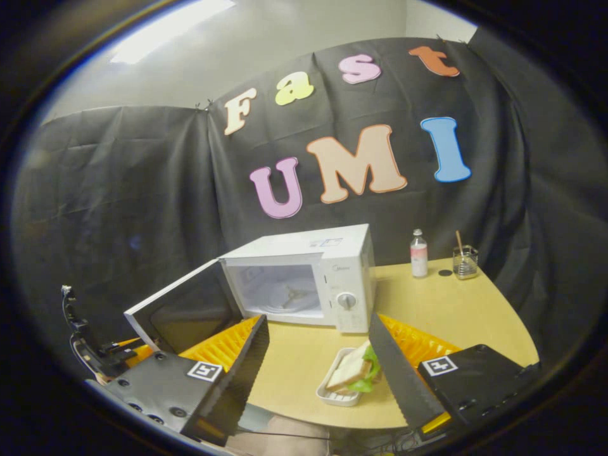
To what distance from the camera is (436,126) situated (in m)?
0.572

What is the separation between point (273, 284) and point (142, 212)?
900mm

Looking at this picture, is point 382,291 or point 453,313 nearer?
point 453,313

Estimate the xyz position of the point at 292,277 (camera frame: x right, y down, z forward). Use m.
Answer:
(-0.045, 0.209, 0.734)

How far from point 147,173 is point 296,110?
2.921 feet

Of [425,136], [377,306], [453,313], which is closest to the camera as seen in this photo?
[453,313]

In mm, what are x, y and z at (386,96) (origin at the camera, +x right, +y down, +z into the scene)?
(326, -620, 623)

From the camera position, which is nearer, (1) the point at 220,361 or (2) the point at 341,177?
(1) the point at 220,361

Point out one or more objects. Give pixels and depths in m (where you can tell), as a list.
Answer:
- glass jar (465, 261)
- sandwich (353, 370)
- wooden table (448, 310): 0.397 m
- white microwave (315, 272): 0.455 m
- bottle (418, 253): 0.622 m
- small white tray (330, 396)

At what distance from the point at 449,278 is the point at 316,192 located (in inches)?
25.83

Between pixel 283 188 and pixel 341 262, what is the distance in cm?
63.0

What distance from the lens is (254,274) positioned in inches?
26.40

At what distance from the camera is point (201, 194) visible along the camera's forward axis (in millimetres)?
1090

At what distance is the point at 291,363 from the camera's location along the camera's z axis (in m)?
0.359

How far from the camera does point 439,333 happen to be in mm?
327

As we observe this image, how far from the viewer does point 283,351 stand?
0.408 meters

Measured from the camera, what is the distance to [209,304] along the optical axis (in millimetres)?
477

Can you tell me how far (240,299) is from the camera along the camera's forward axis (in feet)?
1.861
